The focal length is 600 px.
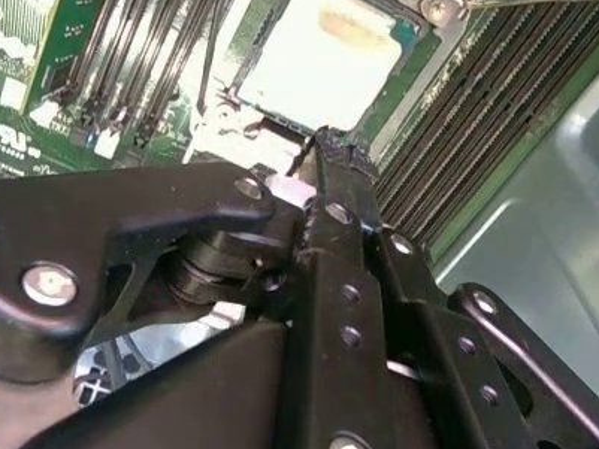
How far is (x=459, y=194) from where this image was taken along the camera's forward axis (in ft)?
0.794

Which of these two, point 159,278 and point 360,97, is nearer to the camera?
point 159,278

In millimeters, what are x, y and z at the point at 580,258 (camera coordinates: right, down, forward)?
(90, 11, 192)

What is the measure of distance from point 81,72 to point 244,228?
13.4cm

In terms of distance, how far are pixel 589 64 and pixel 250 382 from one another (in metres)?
0.194

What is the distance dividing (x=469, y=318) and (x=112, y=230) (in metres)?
0.062

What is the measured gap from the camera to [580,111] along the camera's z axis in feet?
0.726

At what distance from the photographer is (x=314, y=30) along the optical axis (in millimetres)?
199

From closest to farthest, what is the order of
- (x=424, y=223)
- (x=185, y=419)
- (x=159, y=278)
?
(x=185, y=419) < (x=159, y=278) < (x=424, y=223)

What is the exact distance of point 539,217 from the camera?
218 mm

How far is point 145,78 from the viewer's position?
214 mm

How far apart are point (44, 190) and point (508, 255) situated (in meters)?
0.184

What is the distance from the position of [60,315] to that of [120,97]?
0.546 feet

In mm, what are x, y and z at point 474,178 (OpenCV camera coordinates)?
(70, -19, 238)

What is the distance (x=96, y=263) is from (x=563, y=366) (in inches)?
3.36

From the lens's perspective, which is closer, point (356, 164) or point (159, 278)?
point (159, 278)

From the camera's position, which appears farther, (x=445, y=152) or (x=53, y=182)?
(x=445, y=152)

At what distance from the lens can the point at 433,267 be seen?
26.3cm

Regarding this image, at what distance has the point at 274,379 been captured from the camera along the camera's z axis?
0.252ft

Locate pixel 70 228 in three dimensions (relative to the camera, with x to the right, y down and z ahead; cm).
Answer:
(-3.1, 0.1, 7.9)

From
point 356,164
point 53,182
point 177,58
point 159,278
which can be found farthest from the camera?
point 177,58

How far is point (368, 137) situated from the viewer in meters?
0.229

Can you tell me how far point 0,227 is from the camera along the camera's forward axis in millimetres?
72
